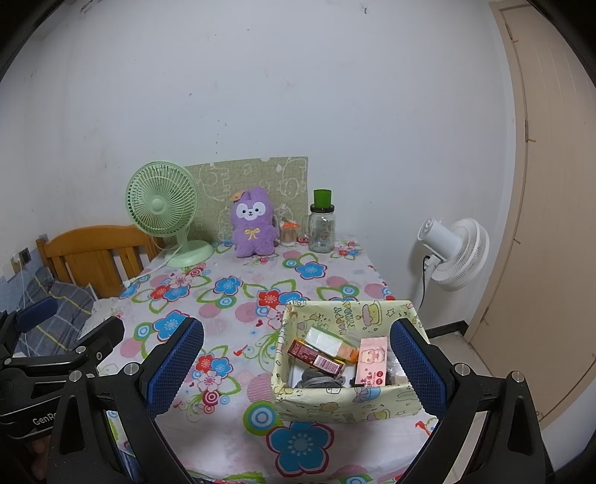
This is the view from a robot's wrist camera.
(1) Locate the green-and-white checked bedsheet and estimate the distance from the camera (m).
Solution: Not in frame
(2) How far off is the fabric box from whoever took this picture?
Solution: 0.195 m
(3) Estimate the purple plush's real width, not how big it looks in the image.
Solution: 0.125 m
